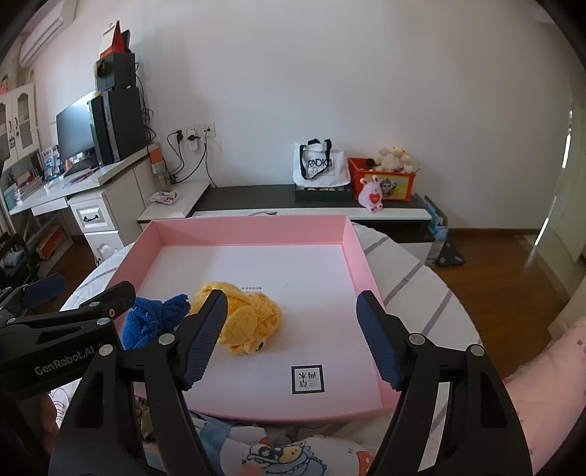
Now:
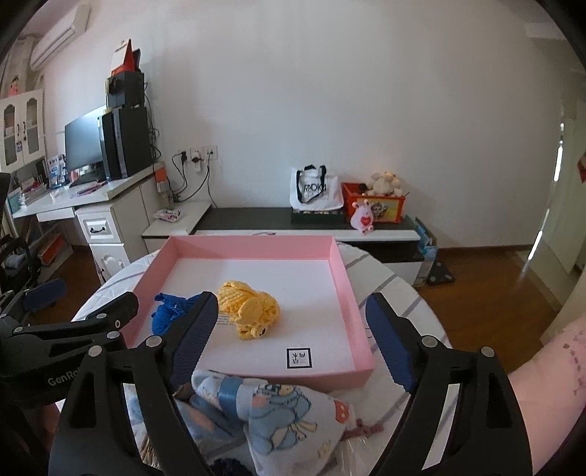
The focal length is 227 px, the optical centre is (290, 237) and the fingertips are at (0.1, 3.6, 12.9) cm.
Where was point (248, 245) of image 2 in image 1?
[244, 228]
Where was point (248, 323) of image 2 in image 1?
[239, 341]
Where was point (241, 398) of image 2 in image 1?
[228, 459]
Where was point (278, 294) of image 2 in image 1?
[281, 290]
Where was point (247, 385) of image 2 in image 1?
[236, 440]
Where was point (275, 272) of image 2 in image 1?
[277, 261]
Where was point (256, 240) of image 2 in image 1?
[253, 221]
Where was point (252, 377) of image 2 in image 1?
[243, 424]
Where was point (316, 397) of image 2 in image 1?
[333, 455]
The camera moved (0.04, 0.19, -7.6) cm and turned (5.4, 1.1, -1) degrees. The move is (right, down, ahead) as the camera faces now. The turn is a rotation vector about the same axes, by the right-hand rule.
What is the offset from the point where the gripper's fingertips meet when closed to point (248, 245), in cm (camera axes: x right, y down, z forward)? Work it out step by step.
In image 1: (244, 228)
Lens distortion: small
With the camera's turn undone = (244, 228) rotated by (-5.4, -1.1, 1) degrees = (239, 249)
Disparity in x = 239 - 248 = -9 px, too small to triangulate
Estimated depth ≈ 38.7 cm
Right of the camera ≈ -7.4 cm
Down from the camera ≈ 1.4 cm
Offset = (right, down, depth) - fingertips = (-7.4, 1.4, 38.7) - (0.1, 3.6, 12.9) = (-7.5, -2.2, 25.8) cm
Between the fingers? no
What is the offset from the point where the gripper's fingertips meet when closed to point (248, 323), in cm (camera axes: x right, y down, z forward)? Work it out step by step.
In image 1: (239, 341)
Lens distortion: small
With the camera's turn undone = (239, 341) rotated by (-5.4, -1.1, 1) degrees = (230, 368)
Disparity in y = 368 - 323 = 45 px
Pixels from centre = 368 - 237 = 131 px
Depth = (focal length * move down - pixels from centre * move ahead) / disparity = (227 * 0.19 - 131 * (-7.6)) / 45 = (43.13 - (-995.6)) / 45 = 1038.73 / 45 = 23.1 cm
Right of the camera ≈ -4.6 cm
Down from the camera ≈ 9.4 cm
Offset = (right, down, depth) - fingertips = (-4.6, 9.4, 23.1) - (0.1, 3.6, 12.9) = (-4.7, 5.8, 10.2) cm
Between the fingers? no
